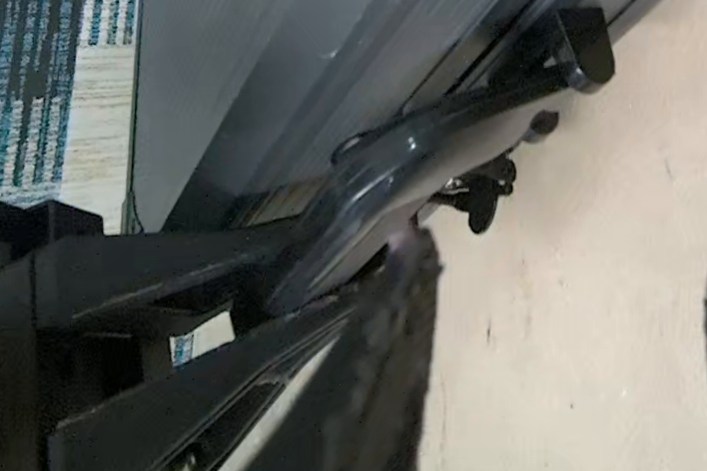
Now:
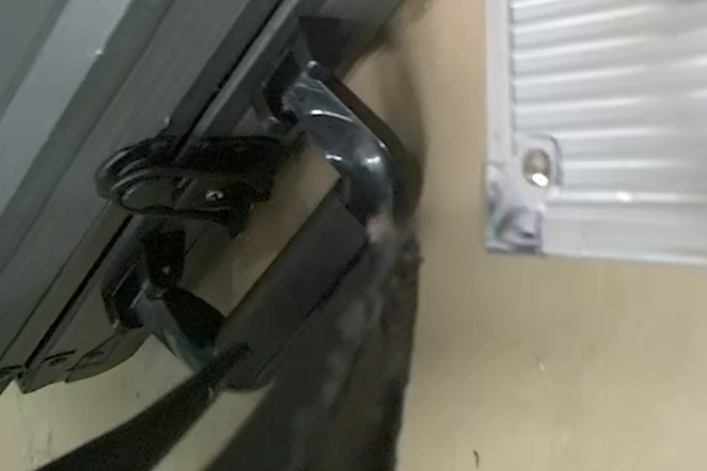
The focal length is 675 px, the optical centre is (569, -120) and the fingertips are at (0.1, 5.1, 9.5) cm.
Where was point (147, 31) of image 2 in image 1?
[385, 31]
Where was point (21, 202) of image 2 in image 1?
[258, 184]
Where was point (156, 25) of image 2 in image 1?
[395, 25]
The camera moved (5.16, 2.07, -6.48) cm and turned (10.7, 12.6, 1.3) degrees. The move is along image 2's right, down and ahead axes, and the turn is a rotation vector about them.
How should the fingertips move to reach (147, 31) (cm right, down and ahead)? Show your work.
Match in image 1: (385, 31)
Lens distortion: small
Without the rotation = (385, 31) rotated by (-10.7, -12.6, -1.3) degrees = (198, 200)
Shift in y = 200 - 31 = 169 px
Pixels from centre = 200 - (-120) = 320 px
Depth = (focal length · move down - pixels from centre · move ahead) / shift = (675 · 2.07 - 320 · (-6.48)) / 169 = (1397.25 - (-2073.6)) / 169 = 3470.85 / 169 = 20.5 cm
Right of the camera ≈ -12.9 cm
Down from the camera ≈ 4.3 cm
From the fingertips = (right, down, depth) - fingertips = (-12.9, 4.3, 20.5) - (0.1, 5.1, 9.5) = (-13.0, -0.8, 11.0) cm
Between the fingers? no
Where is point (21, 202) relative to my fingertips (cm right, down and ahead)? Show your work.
Match in image 1: (258, 184)
Lens distortion: small
Without the rotation = (258, 184) rotated by (-10.7, -12.6, -1.3) degrees = (8, 428)
Shift in y = 428 - 202 = 226 px
Pixels from centre = 428 - (-120) = 548 px
Depth = (focal length · move down - pixels from centre · move ahead) / shift = (675 · 2.07 - 548 · (-6.48)) / 226 = (1397.25 - (-3551.04)) / 226 = 4948.29 / 226 = 21.9 cm
Right of the camera ≈ -17.9 cm
Down from the camera ≈ 9.8 cm
From the fingertips = (right, down, depth) - fingertips = (-17.9, 9.8, 21.9) - (0.1, 5.1, 9.5) = (-18.0, 4.7, 12.4) cm
Between the fingers? no
